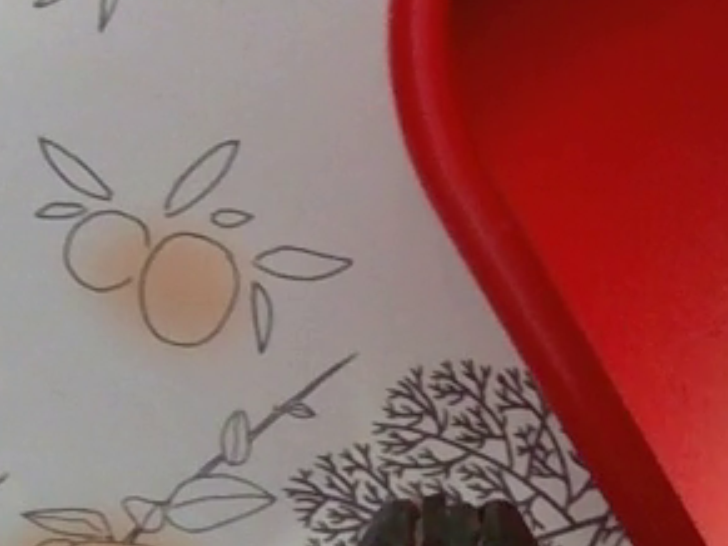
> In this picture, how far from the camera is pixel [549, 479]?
123 mm.
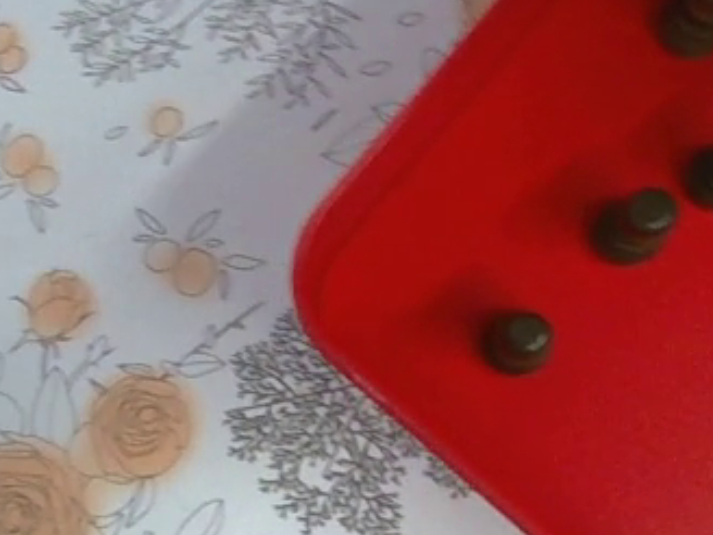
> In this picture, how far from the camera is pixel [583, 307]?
235 mm.
